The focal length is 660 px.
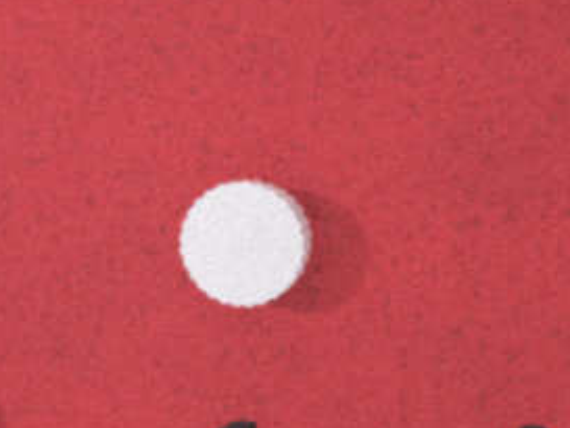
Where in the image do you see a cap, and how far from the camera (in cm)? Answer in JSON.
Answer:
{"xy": [245, 243], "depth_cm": 27.3}

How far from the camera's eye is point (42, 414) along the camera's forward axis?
12.59 inches

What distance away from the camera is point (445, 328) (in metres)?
0.27

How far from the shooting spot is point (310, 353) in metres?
0.29

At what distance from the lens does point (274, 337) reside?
0.29 metres

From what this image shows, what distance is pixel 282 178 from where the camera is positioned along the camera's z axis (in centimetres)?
28.5

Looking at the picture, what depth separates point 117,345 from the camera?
30.9 centimetres

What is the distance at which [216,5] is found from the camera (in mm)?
285
